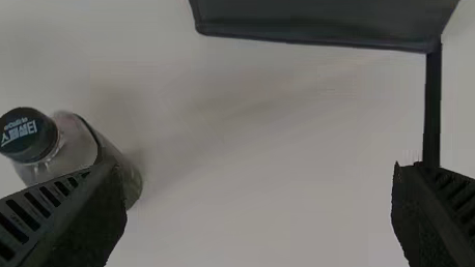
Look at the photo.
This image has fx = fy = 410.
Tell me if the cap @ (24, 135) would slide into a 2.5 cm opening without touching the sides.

Nope.

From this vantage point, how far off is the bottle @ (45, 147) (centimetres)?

About 29.4 cm.

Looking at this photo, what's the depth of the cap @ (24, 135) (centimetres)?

About 28.7 cm.

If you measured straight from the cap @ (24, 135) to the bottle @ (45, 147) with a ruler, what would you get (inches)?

About 0.6 in.

